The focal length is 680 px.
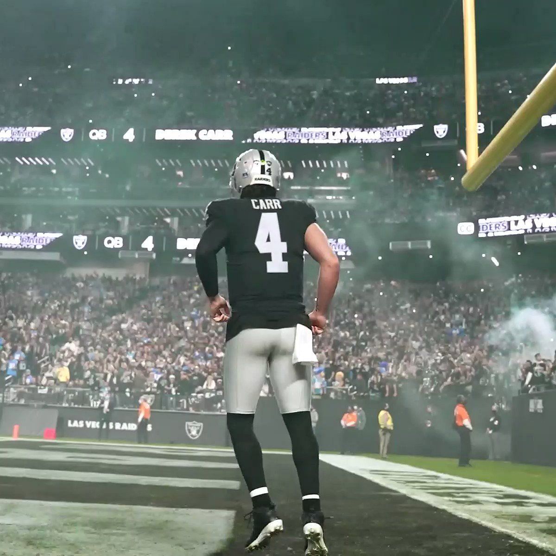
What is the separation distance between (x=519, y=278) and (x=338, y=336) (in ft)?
28.3

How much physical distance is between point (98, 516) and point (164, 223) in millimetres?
30575

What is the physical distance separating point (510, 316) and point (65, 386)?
15.9 m

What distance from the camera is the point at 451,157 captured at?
33812mm

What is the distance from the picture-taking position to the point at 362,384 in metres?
20.2

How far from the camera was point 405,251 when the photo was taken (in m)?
31.3

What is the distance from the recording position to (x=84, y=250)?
32.2 metres

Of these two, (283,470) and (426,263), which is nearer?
(283,470)

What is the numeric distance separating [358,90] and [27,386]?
2337 cm

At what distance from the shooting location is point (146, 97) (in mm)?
35938

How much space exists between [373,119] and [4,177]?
18852 millimetres

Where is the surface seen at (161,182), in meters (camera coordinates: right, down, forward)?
(-5.91, -4.85, 34.62)

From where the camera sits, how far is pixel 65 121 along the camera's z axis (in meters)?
34.2

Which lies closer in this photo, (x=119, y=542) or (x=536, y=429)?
(x=119, y=542)

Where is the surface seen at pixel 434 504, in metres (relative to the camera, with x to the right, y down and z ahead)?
(1.26, 1.82, 5.44)

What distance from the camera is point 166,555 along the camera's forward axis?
2.89 meters

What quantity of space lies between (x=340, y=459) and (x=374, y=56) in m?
31.1

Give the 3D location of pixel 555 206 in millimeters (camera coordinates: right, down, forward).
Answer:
(11167, -2859, 27328)

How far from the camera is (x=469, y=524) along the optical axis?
416 cm

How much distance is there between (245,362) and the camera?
3.53 m

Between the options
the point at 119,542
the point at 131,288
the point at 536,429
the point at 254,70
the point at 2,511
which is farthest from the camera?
the point at 254,70

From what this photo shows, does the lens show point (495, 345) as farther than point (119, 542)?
Yes

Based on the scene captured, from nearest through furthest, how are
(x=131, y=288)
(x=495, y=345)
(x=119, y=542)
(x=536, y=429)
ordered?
(x=119, y=542)
(x=536, y=429)
(x=495, y=345)
(x=131, y=288)
